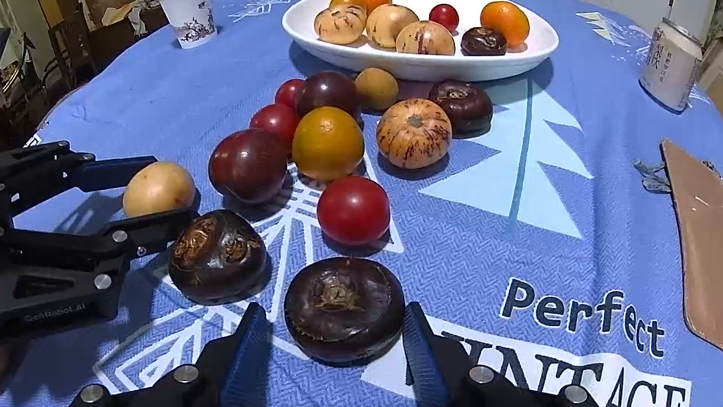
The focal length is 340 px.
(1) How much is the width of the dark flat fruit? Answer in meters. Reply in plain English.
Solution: 0.043 metres
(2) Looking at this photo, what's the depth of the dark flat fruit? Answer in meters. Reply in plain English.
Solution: Maybe 0.112 metres.
